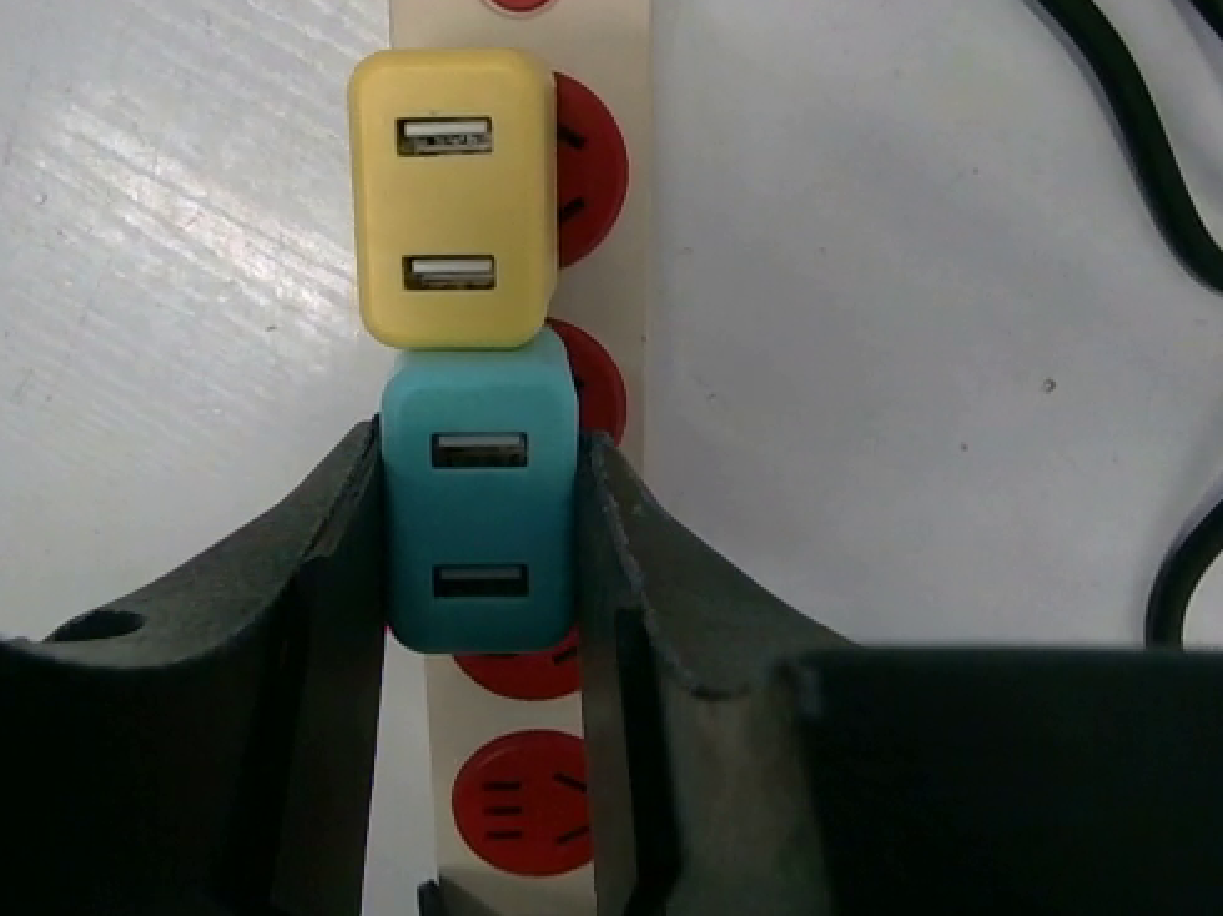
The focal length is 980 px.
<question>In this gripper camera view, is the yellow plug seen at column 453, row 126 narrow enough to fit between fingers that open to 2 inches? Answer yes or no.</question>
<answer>Yes.</answer>
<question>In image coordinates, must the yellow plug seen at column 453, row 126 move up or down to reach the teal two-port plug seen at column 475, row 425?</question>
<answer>Down.</answer>
